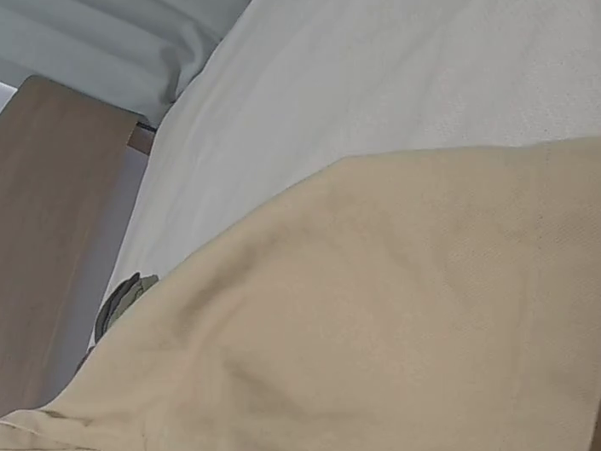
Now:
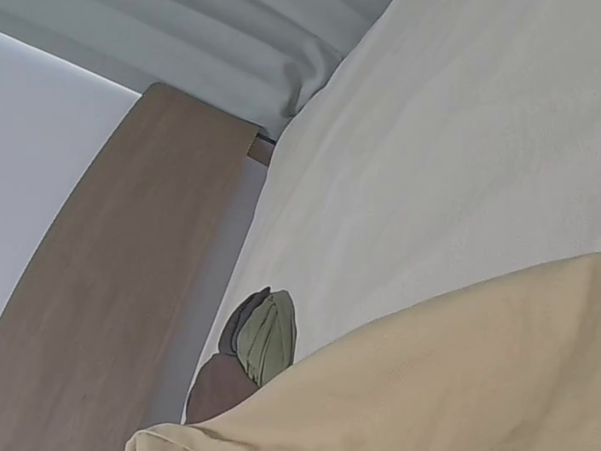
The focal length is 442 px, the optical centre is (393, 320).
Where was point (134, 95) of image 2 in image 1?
[10, 89]
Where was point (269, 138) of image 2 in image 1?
[150, 126]
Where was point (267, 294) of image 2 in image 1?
[136, 280]
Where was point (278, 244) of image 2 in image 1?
[151, 229]
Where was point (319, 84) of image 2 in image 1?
[197, 68]
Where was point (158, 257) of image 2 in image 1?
[39, 257]
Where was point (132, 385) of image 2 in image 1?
[21, 392]
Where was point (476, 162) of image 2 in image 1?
[307, 119]
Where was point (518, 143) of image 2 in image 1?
[341, 94]
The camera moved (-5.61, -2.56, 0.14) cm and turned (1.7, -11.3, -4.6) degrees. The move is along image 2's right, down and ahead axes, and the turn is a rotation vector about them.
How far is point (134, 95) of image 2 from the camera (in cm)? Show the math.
Match in image 1: (10, 89)
Lens distortion: too large to triangulate
Estimated depth: about 124.2 cm
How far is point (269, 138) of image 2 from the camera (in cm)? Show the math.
Match in image 1: (150, 126)
Lens distortion: too large to triangulate
Estimated depth: about 139.7 cm
